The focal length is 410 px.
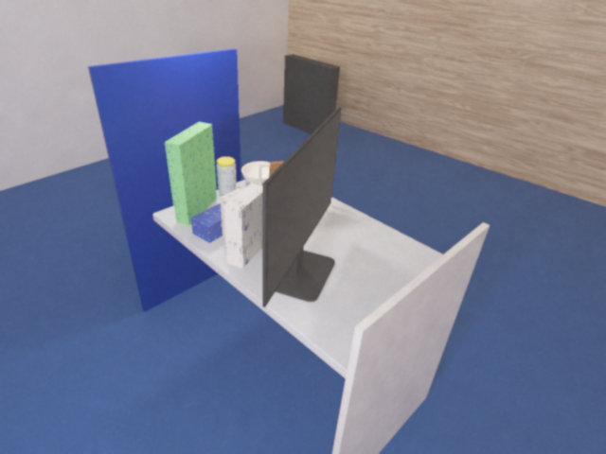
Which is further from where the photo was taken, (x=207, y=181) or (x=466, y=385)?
(x=466, y=385)

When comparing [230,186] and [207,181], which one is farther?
[230,186]

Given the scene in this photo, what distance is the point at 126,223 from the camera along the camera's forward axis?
1773 mm

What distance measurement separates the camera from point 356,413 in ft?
3.634

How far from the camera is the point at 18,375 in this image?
1.732 meters

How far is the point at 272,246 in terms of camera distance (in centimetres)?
93.9

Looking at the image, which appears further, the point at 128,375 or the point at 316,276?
the point at 128,375

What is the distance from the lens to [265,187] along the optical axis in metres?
0.817

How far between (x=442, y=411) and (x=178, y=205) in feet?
4.389

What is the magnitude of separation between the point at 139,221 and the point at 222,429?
36.71 inches

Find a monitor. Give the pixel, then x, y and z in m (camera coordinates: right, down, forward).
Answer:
(298, 216), at (-0.011, -0.029, 1.086)

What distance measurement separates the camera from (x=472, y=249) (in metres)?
1.231

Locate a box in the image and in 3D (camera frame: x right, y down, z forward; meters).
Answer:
[243,225], at (-0.174, -0.004, 1.210)

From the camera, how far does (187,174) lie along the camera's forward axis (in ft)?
4.538

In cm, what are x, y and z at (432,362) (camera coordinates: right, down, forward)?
(48.0, 50.5, 152.8)

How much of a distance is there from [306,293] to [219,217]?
16.79 inches

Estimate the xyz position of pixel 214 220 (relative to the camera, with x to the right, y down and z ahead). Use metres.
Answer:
(-0.297, -0.021, 1.380)

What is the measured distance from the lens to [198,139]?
4.582ft

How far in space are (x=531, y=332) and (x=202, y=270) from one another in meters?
1.741

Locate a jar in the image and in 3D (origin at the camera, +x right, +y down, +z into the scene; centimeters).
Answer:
[226, 175], at (-29.8, -20.2, 160.8)
